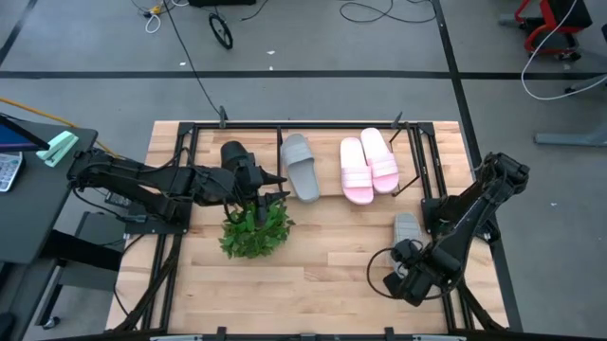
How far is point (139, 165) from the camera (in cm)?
65.9
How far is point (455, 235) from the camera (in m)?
0.640
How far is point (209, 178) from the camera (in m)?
0.597
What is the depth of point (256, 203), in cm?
70.3
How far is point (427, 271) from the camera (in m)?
0.667
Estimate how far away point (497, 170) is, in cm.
68.0
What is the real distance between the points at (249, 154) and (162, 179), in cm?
20.1
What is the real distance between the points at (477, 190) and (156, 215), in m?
0.888
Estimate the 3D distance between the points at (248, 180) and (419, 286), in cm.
43.8
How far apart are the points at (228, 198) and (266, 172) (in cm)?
11.3
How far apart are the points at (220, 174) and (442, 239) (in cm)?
48.3
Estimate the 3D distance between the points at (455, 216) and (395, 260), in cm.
24.3
